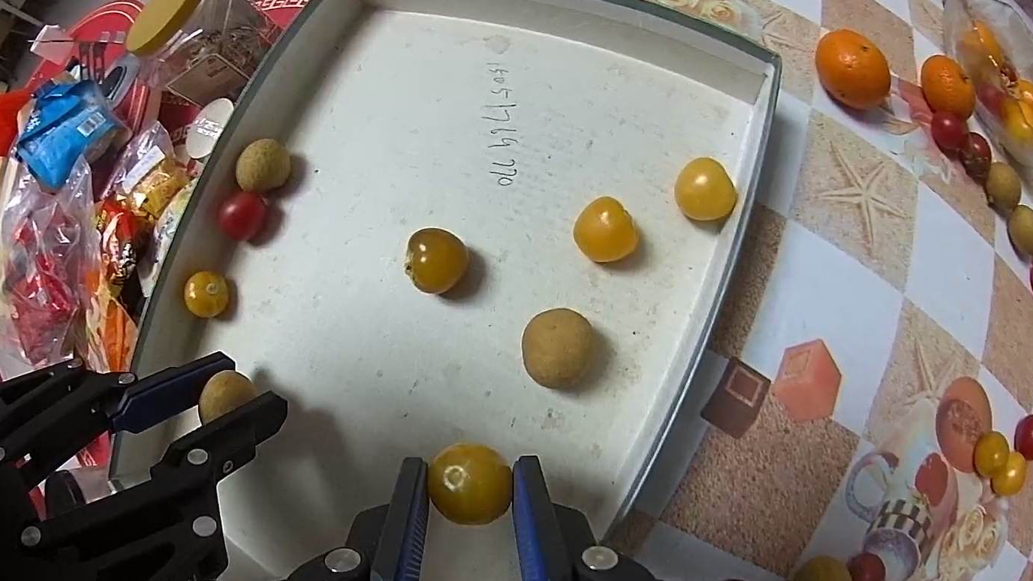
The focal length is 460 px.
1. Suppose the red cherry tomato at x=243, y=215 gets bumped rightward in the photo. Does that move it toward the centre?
yes
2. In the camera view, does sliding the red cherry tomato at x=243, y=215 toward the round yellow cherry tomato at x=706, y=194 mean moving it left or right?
right
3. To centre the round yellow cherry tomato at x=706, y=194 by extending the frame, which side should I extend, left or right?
right
